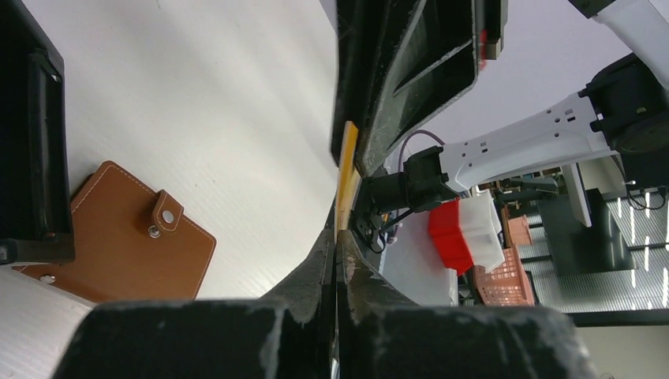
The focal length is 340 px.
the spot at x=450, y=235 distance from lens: 804 mm
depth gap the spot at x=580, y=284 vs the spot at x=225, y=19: 2492 mm
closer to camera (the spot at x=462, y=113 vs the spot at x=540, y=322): the spot at x=540, y=322
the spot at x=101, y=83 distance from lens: 244 mm
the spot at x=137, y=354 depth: 30 mm
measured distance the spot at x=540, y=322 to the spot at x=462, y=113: 817 mm
